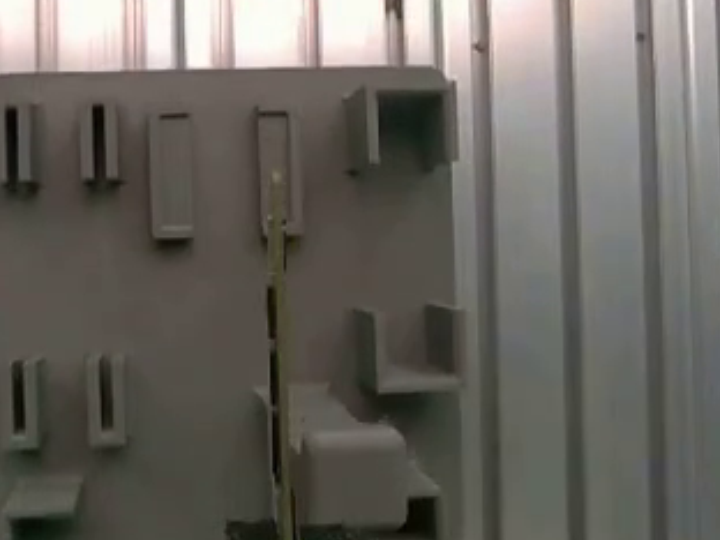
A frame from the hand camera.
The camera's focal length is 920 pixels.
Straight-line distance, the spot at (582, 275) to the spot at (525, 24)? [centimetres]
12.0
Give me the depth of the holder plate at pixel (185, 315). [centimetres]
39.9
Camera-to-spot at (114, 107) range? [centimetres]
37.1
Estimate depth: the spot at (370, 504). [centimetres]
27.5
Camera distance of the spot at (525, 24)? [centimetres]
43.6
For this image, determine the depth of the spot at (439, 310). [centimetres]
40.1
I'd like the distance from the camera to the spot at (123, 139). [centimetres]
38.8
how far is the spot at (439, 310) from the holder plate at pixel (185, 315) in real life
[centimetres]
11.0
